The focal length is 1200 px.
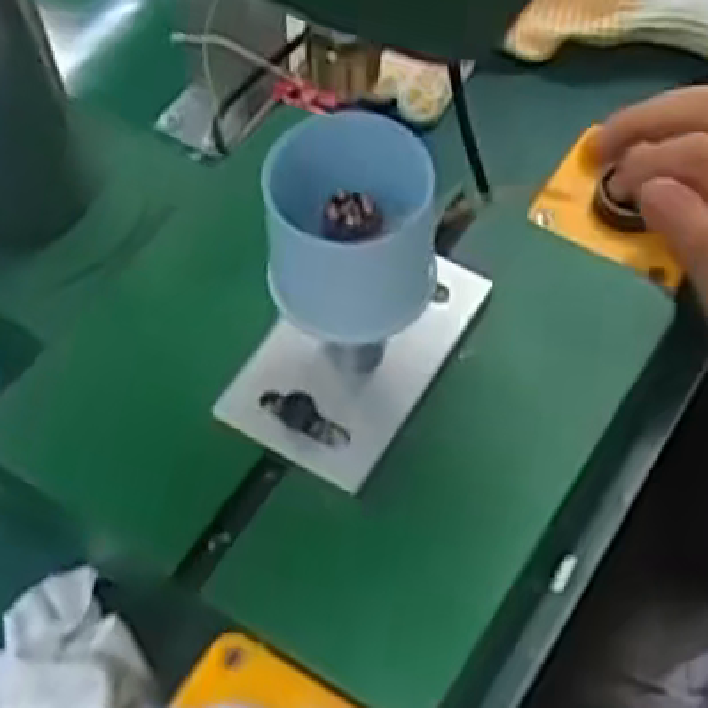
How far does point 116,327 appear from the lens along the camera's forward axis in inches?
18.15

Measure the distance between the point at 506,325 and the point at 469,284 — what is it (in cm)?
2.1

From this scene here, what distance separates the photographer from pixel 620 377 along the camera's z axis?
445mm

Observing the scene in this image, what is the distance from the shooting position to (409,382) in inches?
17.23

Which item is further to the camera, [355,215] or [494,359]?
[494,359]

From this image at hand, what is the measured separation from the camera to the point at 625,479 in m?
0.49

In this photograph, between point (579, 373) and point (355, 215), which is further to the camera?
point (579, 373)

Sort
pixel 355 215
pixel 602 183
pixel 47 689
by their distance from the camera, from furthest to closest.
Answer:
pixel 602 183 → pixel 47 689 → pixel 355 215

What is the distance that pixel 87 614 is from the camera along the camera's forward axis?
0.46 m

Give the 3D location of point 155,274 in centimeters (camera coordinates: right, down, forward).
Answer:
(-7.9, -3.2, 47.9)

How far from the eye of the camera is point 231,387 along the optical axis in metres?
0.43

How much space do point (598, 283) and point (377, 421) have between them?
105 mm

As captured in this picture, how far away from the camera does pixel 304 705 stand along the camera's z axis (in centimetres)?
39.3

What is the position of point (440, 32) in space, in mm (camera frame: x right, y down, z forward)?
(14, -53, 195)

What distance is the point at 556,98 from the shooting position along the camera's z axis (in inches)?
24.01

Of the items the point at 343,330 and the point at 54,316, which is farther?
the point at 54,316

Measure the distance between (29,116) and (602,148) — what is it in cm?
23.0

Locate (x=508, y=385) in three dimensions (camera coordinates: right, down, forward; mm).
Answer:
(57, 12, 441)

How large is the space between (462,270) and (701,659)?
87.0 centimetres

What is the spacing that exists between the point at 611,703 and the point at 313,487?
886mm

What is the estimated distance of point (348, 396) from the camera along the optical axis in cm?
42.8

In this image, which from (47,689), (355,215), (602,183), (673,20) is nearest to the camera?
(355,215)

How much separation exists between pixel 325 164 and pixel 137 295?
142 mm
